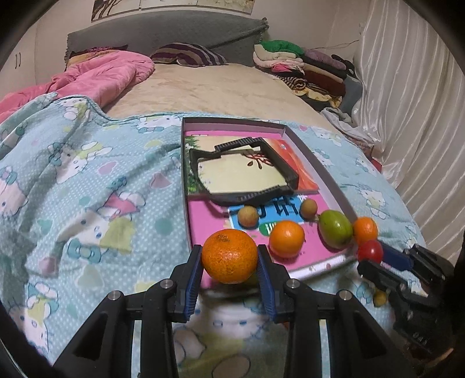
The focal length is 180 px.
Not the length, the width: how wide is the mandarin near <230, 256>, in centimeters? Maybe 3.5 centimeters.
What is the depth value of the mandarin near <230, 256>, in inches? Depth: 4.0 inches.
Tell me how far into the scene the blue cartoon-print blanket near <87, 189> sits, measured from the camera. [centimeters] Roughly 18.6 centimeters from the viewpoint.
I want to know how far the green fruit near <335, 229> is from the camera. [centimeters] It's about 18.8 centimeters away.
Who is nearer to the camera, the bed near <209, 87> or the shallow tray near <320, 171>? Closer: the shallow tray
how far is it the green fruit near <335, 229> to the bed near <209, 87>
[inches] It comes to 25.7 inches.
